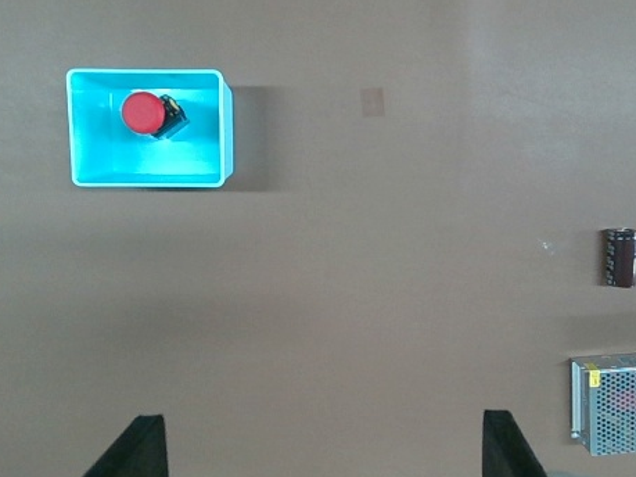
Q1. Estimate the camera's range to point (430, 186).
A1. 576 mm

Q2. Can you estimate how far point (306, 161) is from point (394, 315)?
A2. 197 mm

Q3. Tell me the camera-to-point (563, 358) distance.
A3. 599 mm

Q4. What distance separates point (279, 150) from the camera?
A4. 581 mm

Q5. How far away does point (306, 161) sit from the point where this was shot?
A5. 581 mm

